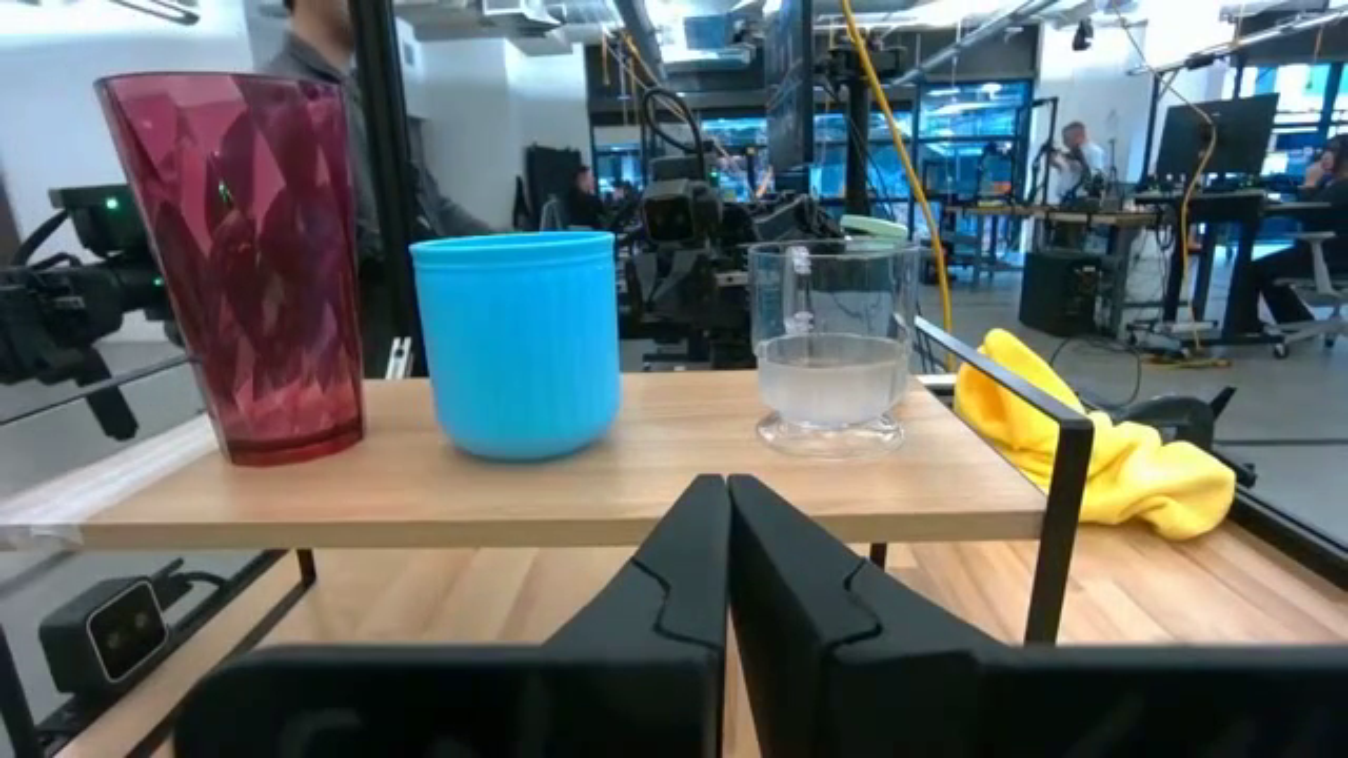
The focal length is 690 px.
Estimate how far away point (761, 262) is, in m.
0.291
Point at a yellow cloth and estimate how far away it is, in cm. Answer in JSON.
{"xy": [1159, 483], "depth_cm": 51.0}
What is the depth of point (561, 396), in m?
0.270
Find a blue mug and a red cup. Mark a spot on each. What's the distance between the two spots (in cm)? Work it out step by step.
Blue mug: at (517, 291), depth ≈ 25.2 cm
Red cup: at (232, 137), depth ≈ 25.1 cm
Offset in the image plane ≈ 12.0 cm
Depth offset = 25.2 − 25.1 = 0.1 cm
Straight-line distance = √(offset in the image plane² + depth offset²) = √(12.0² + 0.1²) = 12.0 cm
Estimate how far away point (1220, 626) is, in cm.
40.1
